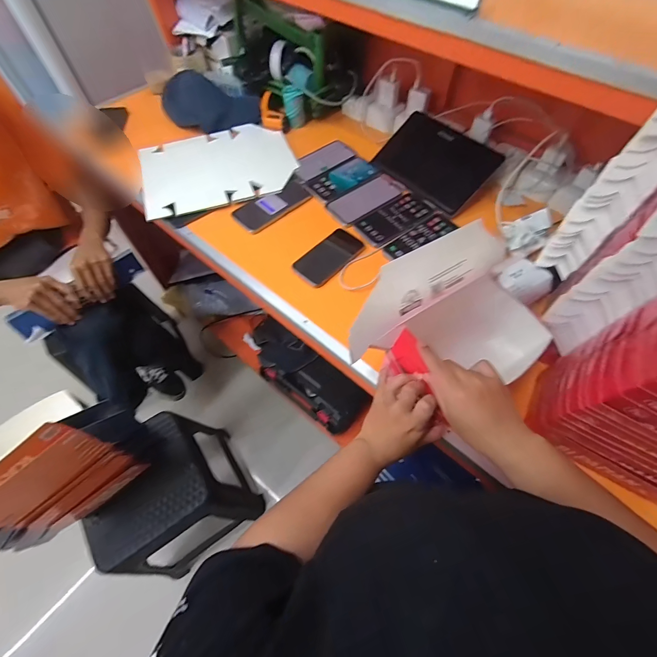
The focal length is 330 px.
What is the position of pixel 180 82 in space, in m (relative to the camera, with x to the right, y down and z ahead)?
(-0.360, -0.600, 0.816)

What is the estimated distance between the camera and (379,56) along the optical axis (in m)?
0.854

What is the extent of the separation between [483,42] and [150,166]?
726 millimetres

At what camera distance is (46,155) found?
0.781m

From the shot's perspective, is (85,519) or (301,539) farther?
(85,519)

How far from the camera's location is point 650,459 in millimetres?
371

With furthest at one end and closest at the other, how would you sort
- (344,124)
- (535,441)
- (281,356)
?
(281,356)
(344,124)
(535,441)

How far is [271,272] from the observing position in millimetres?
634

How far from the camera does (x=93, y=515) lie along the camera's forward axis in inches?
29.56

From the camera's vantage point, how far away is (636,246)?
1.084 ft

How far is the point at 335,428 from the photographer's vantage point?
3.471 ft

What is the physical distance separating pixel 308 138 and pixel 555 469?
83.3 centimetres

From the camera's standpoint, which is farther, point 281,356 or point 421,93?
point 281,356

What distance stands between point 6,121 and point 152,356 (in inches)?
28.58

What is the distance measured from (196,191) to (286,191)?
0.647 feet

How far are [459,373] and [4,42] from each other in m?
1.900

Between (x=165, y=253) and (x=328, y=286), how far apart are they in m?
1.057

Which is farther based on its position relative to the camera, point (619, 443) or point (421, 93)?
point (421, 93)

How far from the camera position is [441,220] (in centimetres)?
68.8

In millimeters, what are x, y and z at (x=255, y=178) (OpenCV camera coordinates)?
(-166, -340, 758)

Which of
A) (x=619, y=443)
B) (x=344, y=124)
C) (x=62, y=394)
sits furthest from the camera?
(x=344, y=124)

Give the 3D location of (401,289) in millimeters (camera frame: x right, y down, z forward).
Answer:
(92, -49, 422)

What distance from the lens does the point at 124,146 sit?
84.0cm
